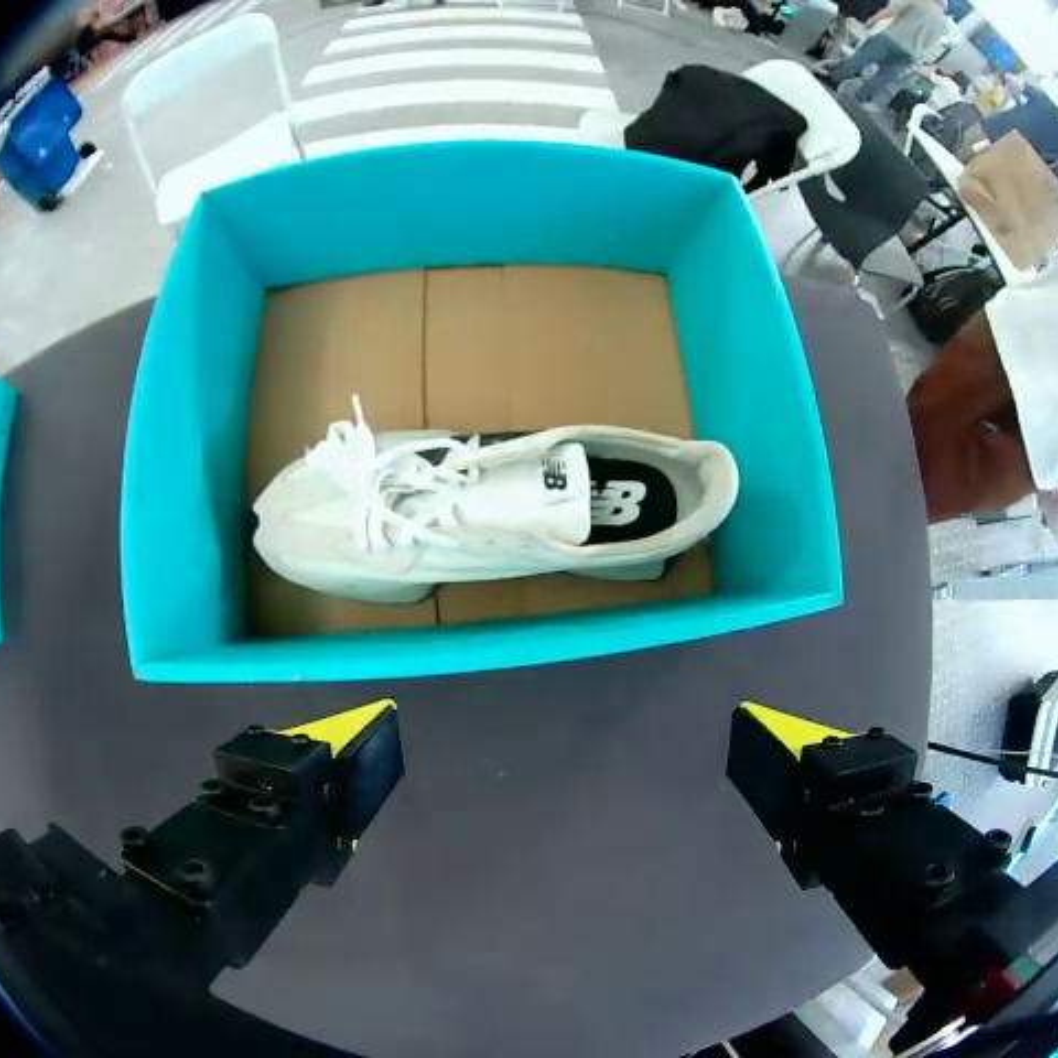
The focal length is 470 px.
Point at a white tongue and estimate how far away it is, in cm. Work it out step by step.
Location: (541, 497)
Opposite edges: (452, 493), (589, 493)
Apparent size = 589 − 452 = 137 px
Actual size ≈ 6.9 cm
Depth = focal length × actual size / apparent size = 470 × 6.9 / 137 = 23.7 cm
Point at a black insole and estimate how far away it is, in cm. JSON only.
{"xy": [633, 497], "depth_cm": 27.5}
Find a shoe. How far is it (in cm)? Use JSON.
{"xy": [384, 516], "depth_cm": 22.2}
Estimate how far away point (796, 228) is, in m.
1.405
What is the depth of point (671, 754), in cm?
33.7
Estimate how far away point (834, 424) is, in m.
0.402
